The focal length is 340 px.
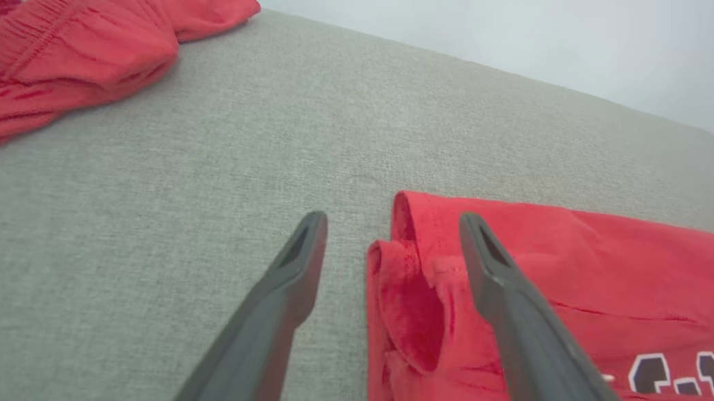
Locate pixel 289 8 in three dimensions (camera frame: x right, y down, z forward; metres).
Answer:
(-0.103, -0.297, 0.524)

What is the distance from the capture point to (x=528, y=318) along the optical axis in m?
0.068

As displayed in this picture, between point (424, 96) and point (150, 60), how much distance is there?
0.196 m

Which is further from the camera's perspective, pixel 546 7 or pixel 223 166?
pixel 546 7

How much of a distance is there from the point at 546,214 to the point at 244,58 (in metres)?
0.243

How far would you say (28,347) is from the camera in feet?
0.402

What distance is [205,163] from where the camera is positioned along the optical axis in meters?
0.186

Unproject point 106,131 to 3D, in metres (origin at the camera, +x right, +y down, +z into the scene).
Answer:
(-0.135, -0.038, 0.187)

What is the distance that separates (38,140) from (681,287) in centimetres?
38.3

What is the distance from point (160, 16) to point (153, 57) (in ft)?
0.209

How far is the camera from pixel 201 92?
0.223 meters

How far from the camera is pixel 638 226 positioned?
21.2cm

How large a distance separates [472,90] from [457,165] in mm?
133

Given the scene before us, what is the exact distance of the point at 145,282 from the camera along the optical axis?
14.3 centimetres

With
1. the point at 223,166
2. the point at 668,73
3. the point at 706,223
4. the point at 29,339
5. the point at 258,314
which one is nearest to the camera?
the point at 258,314

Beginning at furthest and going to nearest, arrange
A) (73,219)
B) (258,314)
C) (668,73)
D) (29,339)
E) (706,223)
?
(668,73) → (706,223) → (73,219) → (29,339) → (258,314)

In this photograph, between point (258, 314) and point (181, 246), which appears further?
point (181, 246)

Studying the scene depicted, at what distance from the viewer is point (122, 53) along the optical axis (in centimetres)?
18.3

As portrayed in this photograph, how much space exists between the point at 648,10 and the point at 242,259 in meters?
0.742

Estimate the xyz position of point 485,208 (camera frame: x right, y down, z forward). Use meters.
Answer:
(0.075, 0.004, 0.187)

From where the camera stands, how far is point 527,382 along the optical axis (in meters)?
0.060

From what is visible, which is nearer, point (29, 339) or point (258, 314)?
point (258, 314)

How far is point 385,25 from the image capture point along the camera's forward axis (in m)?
0.539
